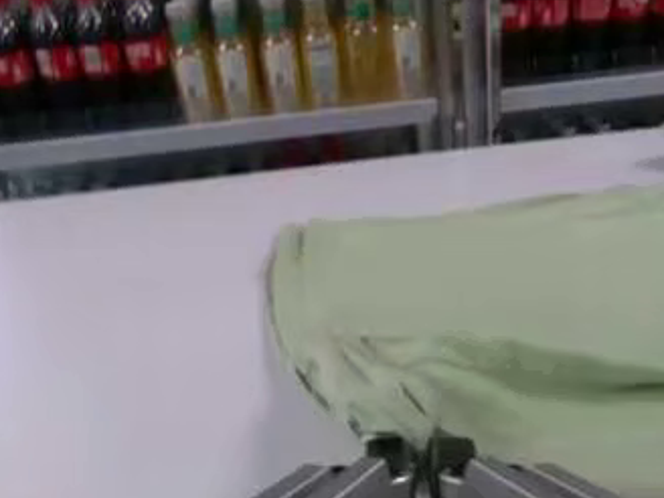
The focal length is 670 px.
sensor-to-pixel (71, 53) distance - 43.9 inches.
d(pixel (484, 27), pixel (19, 15)) - 28.8 inches.
depth reading for pixel (484, 27) - 40.1 inches.
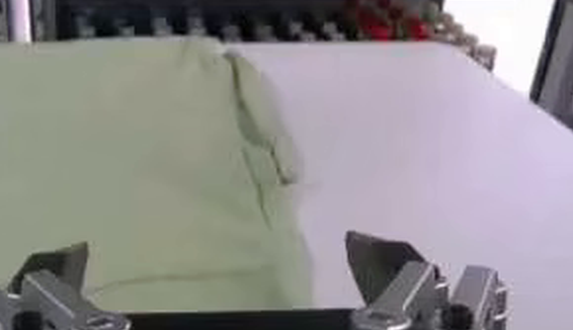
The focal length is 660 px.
sensor-to-pixel (558, 303) distance - 13.1 inches.
d(pixel (566, 224), pixel (194, 230)) - 8.2 inches.
depth reading for pixel (566, 224) - 15.3 inches.
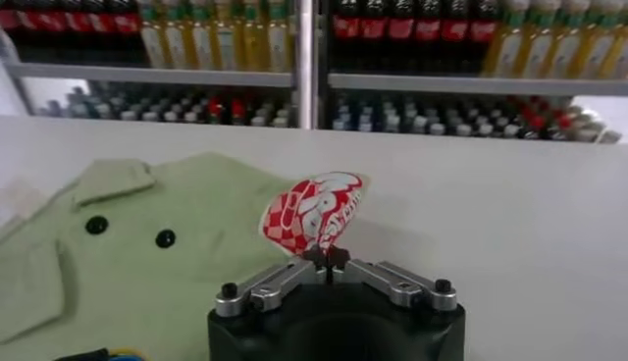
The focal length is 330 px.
sensor-to-pixel (520, 309) distance - 8.7 inches.
d(pixel (543, 187), pixel (28, 247)) - 18.9 inches.
depth reading for pixel (50, 92) - 62.5 inches.
